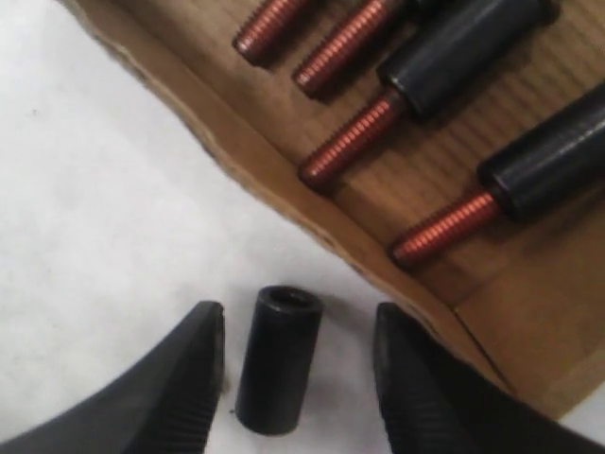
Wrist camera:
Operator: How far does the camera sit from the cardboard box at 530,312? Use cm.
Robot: 10.6 cm.
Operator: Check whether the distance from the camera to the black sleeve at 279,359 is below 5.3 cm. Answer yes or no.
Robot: No.
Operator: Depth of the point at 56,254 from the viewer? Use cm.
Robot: 13.7 cm.
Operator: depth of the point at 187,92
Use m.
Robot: 0.104 m.
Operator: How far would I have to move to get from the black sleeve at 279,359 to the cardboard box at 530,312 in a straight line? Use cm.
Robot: 6.2 cm.
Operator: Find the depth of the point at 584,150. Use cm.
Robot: 10.5 cm.
